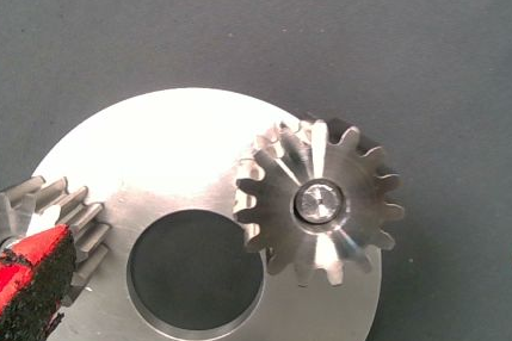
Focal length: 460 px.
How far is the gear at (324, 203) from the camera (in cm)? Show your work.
Actual size ≈ 4.5 cm
Edges: (236, 203), (392, 203)
Size in pixels = 392 − 236 = 156 px
Depth = focal length × actual size / size in pixels = 460 × 4.5 / 156 = 13.3 cm
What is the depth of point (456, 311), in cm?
18.2
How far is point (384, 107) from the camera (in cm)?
17.3
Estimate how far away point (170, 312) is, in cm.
17.6
